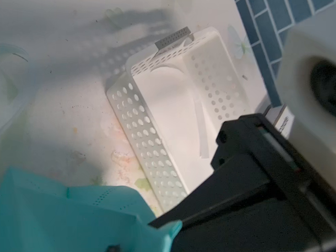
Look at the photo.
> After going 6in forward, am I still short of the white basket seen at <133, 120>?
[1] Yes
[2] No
1
